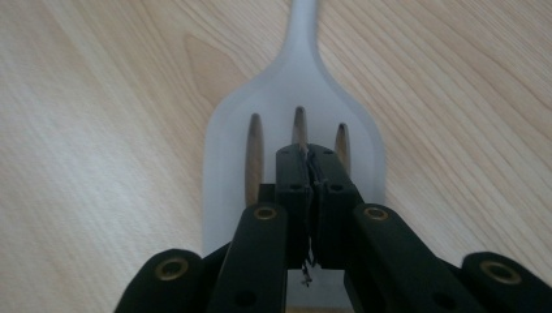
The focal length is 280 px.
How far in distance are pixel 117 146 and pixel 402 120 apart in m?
0.136

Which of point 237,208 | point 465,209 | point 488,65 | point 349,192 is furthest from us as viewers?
point 488,65

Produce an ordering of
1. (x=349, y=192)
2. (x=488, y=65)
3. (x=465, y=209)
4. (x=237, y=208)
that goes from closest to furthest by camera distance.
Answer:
(x=349, y=192)
(x=237, y=208)
(x=465, y=209)
(x=488, y=65)

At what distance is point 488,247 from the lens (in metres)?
0.128

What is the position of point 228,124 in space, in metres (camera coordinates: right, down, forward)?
(-0.020, -0.013, 0.121)

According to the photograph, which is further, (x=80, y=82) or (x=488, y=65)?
(x=488, y=65)

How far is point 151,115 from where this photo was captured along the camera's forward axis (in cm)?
13.2

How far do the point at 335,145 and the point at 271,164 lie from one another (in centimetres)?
3.0

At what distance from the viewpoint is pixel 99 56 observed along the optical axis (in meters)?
0.138

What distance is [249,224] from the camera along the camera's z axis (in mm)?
67

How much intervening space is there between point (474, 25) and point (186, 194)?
0.182 metres

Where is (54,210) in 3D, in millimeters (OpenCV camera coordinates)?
(-93, 23, 118)

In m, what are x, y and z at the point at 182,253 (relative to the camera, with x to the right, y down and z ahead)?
(-0.020, 0.021, 0.061)

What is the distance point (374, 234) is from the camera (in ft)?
0.210

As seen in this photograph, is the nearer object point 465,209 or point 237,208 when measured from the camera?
point 237,208

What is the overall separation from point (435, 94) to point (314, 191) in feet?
0.338

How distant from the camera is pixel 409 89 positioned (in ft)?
0.478

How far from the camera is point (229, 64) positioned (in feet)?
0.467

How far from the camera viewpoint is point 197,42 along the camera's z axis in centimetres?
14.4

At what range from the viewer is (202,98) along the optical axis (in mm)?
136

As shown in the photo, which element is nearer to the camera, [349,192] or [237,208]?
[349,192]

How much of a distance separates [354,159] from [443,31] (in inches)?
3.92

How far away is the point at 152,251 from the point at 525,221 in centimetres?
16.9
